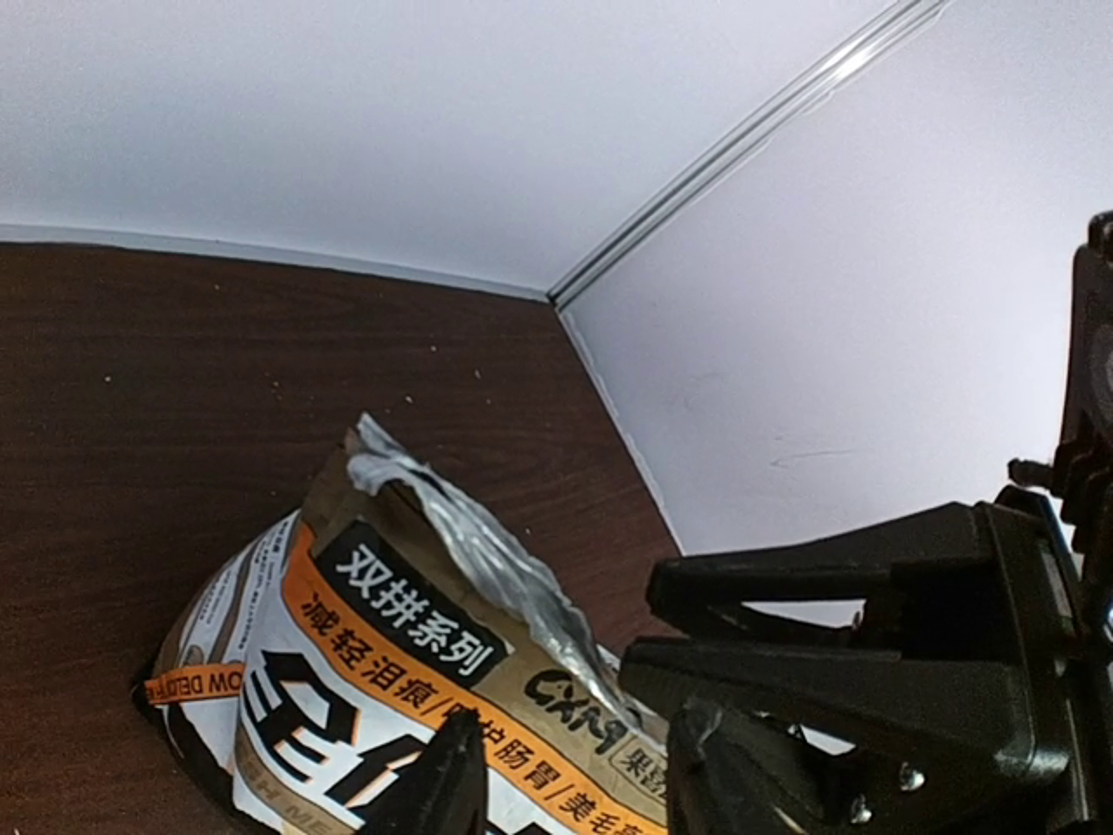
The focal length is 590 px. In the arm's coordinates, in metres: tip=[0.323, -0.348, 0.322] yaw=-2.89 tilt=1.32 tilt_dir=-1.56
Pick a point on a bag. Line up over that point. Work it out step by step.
Bag: pixel (385, 613)
Going straight down, the gripper lands at: (319, 795)
Offset right in the picture ≈ -0.015 m (measured parallel to the ground, though from here the point appears right of the landing spot)
Offset up in the picture ≈ 0.043 m
Picture right, in the arm's axes = (cos(yaw), sin(yaw)) = (cos(-2.89), sin(-2.89)) = (-0.969, -0.249)
Picture up, in the arm's axes = (-sin(yaw), cos(yaw)) = (0.249, -0.969)
Move = offset right × picture right + offset up × picture up = -0.015 × (-0.969, -0.249) + 0.043 × (0.249, -0.969) = (0.025, -0.038) m
New position = tip + move = (0.323, -0.348) + (0.025, -0.038) = (0.348, -0.386) m
Distance to move = √(0.025² + (-0.038)²) = 0.045 m
Lined up before the move (within 0.02 m)? 0.045 ≥ 0.02, so no
